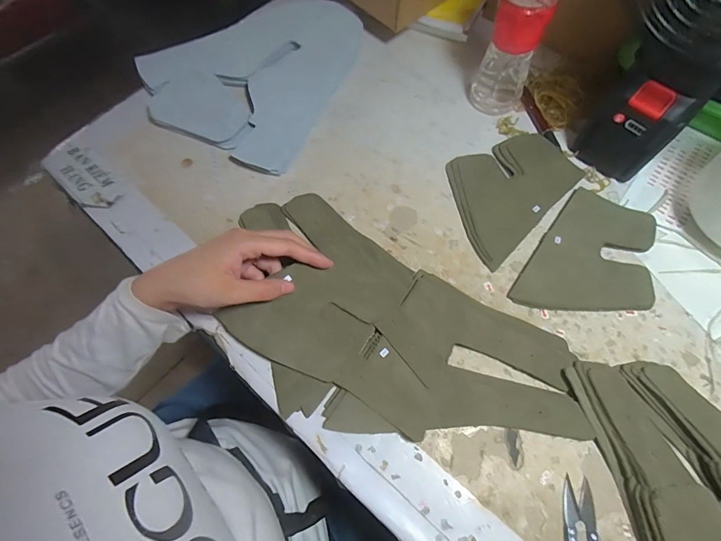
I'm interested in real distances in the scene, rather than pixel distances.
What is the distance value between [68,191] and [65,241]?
149.4 centimetres

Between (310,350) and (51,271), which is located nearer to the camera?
(310,350)

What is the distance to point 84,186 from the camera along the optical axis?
1.451 ft

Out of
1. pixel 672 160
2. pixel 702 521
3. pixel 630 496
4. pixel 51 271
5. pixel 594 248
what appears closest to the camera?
pixel 702 521

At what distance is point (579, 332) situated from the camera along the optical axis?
1.162ft

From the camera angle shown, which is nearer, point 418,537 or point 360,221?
point 418,537

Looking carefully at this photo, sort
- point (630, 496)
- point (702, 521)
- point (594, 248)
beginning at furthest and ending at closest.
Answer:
point (594, 248) → point (630, 496) → point (702, 521)

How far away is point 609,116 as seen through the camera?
377 millimetres

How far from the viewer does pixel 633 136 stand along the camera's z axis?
1.218ft

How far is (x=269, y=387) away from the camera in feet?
1.124

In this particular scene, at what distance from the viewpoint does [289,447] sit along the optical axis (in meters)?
0.426

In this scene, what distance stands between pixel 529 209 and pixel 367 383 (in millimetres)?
246

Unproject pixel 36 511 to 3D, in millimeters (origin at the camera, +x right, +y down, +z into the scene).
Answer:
(-144, 107, 169)

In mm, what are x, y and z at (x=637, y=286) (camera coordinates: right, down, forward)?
(264, 15, 362)

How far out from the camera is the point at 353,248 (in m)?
0.373

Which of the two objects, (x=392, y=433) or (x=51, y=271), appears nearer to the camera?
(x=392, y=433)

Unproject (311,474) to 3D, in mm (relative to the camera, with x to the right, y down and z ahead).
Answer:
(-55, 226, 420)

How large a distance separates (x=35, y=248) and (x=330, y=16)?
1.768m

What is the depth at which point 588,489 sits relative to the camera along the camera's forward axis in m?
0.300

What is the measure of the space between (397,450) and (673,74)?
40.4 centimetres

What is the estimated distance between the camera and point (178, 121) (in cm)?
46.6

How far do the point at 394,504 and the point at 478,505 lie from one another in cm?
6.6

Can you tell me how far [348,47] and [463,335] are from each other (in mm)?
406
